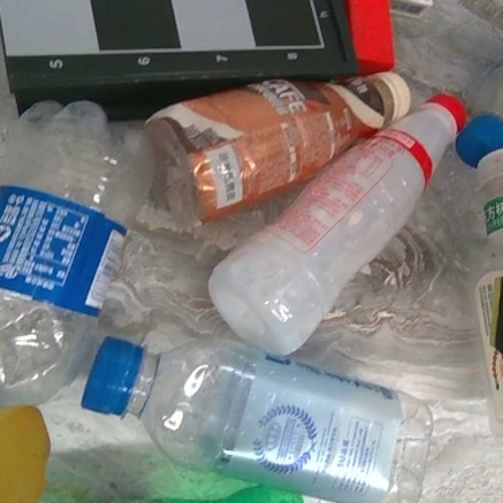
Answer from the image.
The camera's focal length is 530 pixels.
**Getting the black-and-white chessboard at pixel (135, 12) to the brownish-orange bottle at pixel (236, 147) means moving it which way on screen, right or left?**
Right.

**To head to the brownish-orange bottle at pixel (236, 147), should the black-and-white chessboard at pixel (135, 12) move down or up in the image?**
Down.

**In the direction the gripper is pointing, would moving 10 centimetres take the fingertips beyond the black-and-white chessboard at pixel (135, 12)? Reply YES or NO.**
NO.

